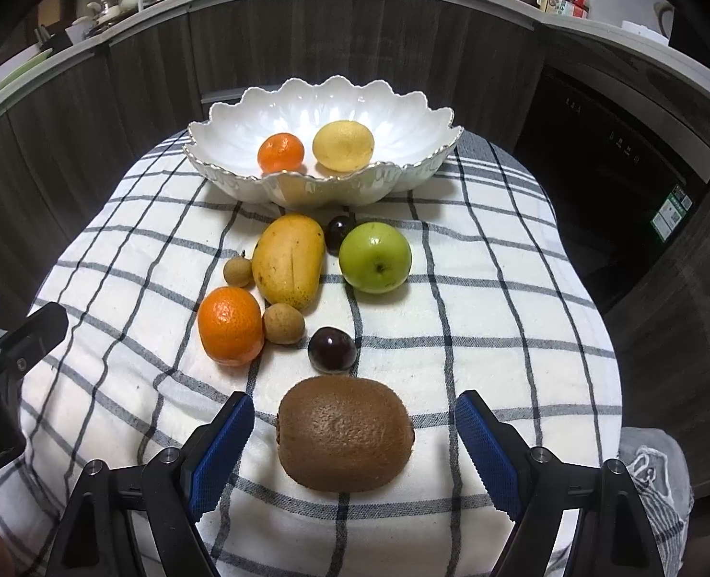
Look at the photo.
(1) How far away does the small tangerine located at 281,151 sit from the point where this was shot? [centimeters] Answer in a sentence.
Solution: The small tangerine located at 281,151 sits 25.6 cm from the camera.
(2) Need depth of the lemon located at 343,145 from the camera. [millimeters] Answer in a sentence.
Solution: The estimated depth of the lemon located at 343,145 from the camera is 250 mm.
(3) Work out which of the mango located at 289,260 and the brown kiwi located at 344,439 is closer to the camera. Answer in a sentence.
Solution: In the comparison between the mango located at 289,260 and the brown kiwi located at 344,439, the closer to the camera is the brown kiwi.
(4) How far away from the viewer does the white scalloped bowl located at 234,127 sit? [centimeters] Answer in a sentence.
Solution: The range from the camera to the white scalloped bowl located at 234,127 is 30.4 cm.
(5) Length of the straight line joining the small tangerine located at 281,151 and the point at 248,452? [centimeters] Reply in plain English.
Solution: Straight-line distance, the small tangerine located at 281,151 to the point at 248,452: 25.1 cm.
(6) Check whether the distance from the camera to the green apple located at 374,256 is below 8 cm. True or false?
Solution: false
